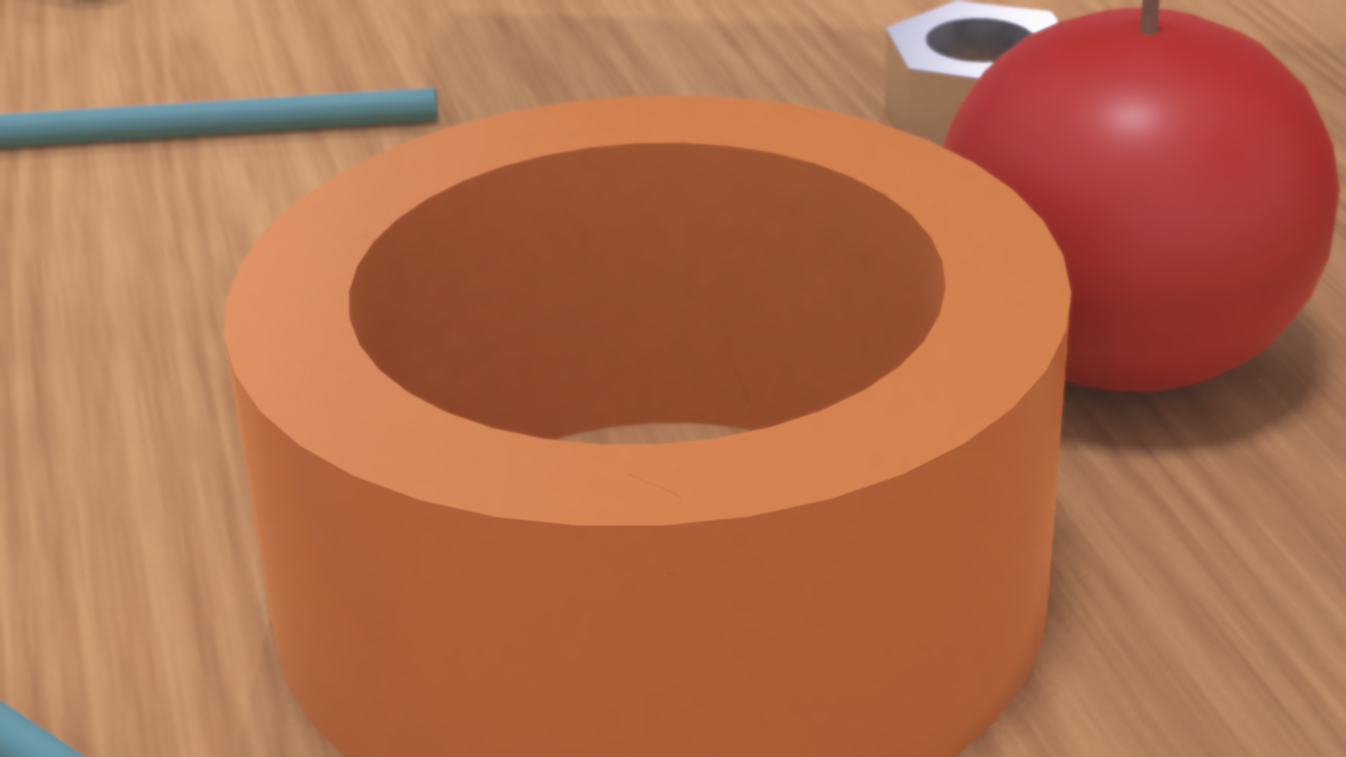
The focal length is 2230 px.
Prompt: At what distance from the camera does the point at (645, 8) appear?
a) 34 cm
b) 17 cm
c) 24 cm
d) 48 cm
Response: d

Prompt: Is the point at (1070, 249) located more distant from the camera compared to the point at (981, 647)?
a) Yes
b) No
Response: a

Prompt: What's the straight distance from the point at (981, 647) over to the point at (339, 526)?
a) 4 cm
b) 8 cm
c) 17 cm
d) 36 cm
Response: b

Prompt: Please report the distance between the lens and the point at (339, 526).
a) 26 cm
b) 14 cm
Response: a

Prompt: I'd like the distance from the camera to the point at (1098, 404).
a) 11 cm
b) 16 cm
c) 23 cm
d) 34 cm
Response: d

